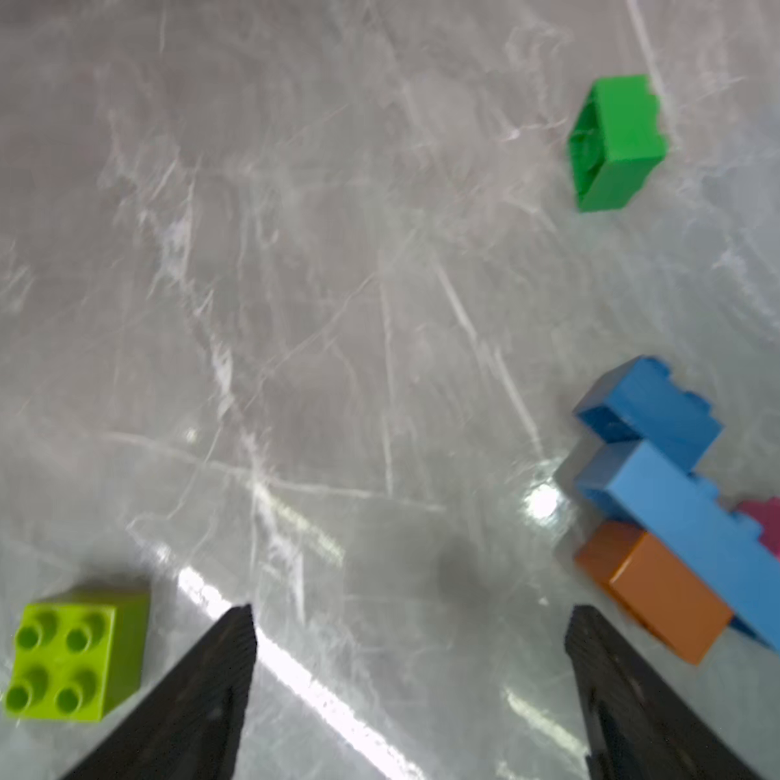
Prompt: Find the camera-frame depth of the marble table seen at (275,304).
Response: about 18.0 centimeters

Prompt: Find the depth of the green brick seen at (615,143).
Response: about 15.4 centimeters

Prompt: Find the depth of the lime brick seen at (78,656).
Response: about 14.1 centimeters

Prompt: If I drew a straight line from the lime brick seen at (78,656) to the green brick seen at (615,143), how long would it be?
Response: about 24.1 centimeters

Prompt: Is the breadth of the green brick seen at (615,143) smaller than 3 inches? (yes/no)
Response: yes

